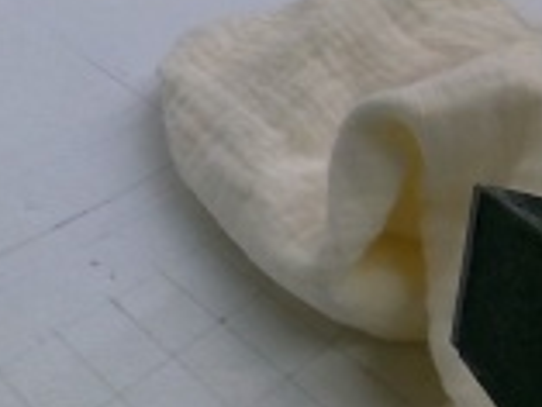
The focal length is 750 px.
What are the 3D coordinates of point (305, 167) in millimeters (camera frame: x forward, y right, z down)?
(220, 9, -10)

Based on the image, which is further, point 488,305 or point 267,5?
point 267,5

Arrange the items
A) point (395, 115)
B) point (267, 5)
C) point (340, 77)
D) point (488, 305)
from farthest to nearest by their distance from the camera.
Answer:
1. point (267, 5)
2. point (340, 77)
3. point (395, 115)
4. point (488, 305)

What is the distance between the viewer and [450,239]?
0.625ft

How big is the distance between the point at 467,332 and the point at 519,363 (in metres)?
0.01

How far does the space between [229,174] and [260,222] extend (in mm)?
20

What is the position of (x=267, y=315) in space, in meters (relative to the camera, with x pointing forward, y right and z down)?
(0.217, -0.002, 0.032)

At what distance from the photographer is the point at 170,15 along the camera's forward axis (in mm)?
352

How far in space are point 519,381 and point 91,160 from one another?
183 mm

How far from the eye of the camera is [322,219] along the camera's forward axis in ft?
0.67

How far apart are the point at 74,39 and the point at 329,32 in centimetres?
12.5

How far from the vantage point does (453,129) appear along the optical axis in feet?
0.60

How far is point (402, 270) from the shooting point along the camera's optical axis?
0.662ft

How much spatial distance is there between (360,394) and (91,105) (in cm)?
14.5

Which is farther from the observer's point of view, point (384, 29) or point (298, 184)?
point (384, 29)

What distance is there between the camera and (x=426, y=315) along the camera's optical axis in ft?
0.66

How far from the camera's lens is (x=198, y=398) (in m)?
0.19

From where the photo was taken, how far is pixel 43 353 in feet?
0.61

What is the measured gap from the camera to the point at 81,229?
0.22 m

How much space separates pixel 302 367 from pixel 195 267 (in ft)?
0.14

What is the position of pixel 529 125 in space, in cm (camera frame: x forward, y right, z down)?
(18.7, 5.8, -1.8)

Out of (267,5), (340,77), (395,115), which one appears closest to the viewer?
(395,115)

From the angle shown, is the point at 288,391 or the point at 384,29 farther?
the point at 384,29
